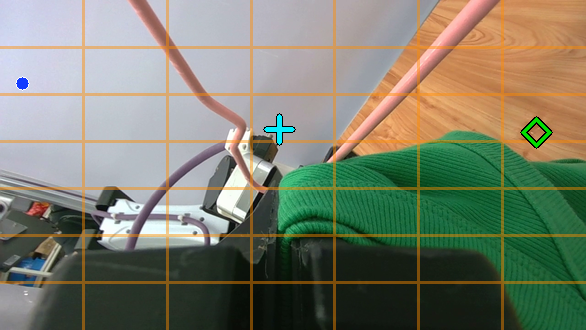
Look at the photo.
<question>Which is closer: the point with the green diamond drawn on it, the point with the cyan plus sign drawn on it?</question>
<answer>The point with the green diamond drawn on it is closest.</answer>
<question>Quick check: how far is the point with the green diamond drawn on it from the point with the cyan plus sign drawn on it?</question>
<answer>Looks like 498 mm.</answer>
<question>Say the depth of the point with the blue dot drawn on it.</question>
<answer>583 mm from the camera.</answer>
